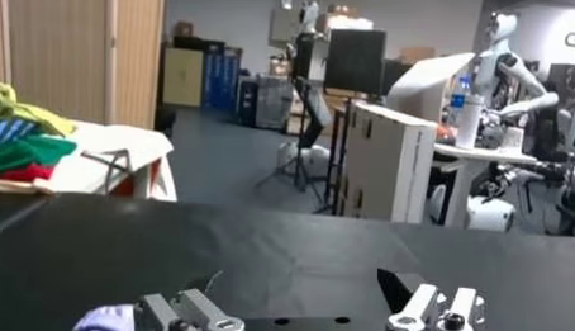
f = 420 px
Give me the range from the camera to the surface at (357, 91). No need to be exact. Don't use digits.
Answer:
Two hundred thirty-three centimetres
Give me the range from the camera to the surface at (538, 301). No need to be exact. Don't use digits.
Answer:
Forty-eight centimetres
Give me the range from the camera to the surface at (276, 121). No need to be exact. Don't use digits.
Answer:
Six hundred forty-seven centimetres
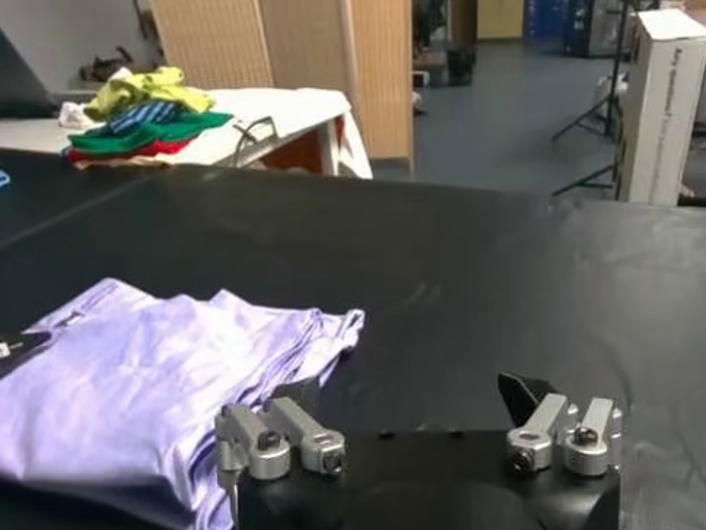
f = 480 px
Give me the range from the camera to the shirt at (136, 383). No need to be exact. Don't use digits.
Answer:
Thirty-four centimetres
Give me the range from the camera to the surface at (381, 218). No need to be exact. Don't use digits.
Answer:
Sixty-one centimetres
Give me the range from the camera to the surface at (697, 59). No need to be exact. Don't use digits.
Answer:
One hundred one centimetres
